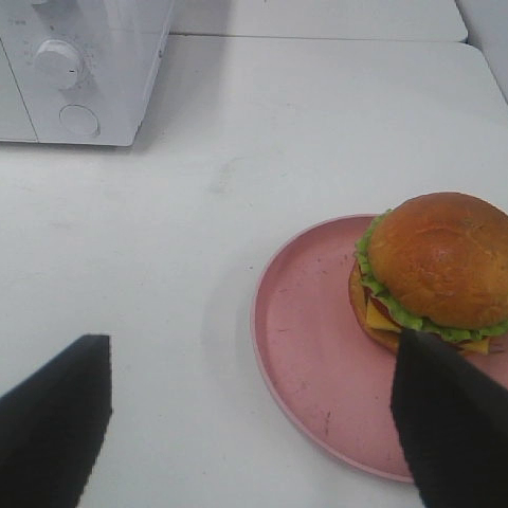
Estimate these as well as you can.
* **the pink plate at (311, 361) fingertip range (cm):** 27
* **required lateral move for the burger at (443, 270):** right
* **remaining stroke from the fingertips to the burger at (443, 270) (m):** 0.20
